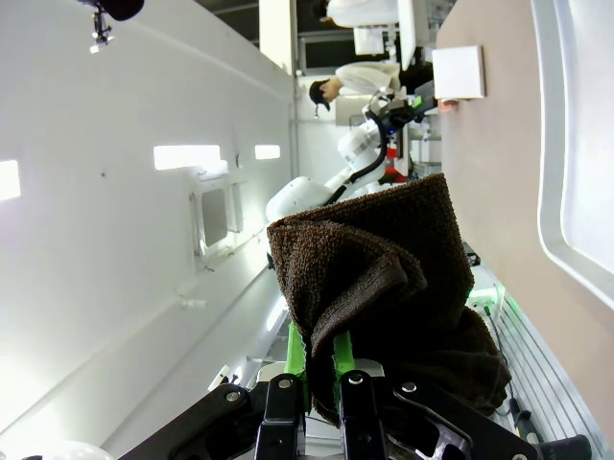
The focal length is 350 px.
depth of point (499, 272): 56.1 centimetres
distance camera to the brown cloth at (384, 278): 11.5 centimetres
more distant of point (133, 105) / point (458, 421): point (133, 105)
